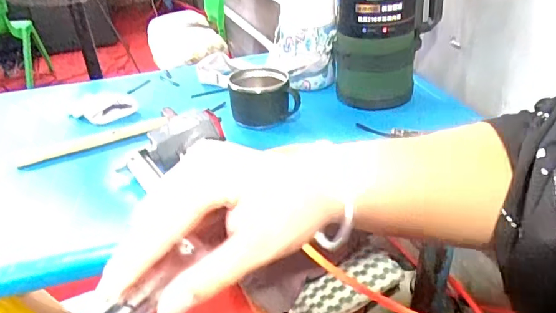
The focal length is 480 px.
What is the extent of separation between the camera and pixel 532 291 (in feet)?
0.945

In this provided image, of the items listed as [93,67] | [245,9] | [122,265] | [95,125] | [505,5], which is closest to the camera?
[122,265]

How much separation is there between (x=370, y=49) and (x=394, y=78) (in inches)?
3.66

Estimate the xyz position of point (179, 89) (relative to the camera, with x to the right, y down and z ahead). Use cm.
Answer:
(-21.7, -14.7, 104.8)

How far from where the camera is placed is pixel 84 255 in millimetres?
583

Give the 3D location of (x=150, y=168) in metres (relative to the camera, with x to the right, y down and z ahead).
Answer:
(-0.186, 0.017, 0.697)

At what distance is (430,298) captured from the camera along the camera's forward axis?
3.351ft

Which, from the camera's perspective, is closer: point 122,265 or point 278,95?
point 122,265

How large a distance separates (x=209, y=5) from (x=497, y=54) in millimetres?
1703

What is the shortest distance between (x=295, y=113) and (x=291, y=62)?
0.170 m

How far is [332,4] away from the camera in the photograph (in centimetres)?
94.2

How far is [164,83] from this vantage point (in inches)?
42.27

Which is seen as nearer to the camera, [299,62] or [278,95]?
[278,95]

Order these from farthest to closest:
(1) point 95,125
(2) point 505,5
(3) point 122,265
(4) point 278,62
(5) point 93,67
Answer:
(5) point 93,67 → (4) point 278,62 → (1) point 95,125 → (2) point 505,5 → (3) point 122,265

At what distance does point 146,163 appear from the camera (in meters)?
0.704

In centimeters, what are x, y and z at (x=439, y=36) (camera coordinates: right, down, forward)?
(32.0, -23.8, 94.6)

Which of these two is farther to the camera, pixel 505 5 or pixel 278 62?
pixel 278 62

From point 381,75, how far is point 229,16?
6.169 ft

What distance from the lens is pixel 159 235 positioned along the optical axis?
0.662m

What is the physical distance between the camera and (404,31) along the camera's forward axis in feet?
2.775

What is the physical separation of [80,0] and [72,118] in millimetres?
482

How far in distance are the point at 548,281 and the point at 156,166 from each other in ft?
1.836

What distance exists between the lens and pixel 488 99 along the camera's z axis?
0.962 m
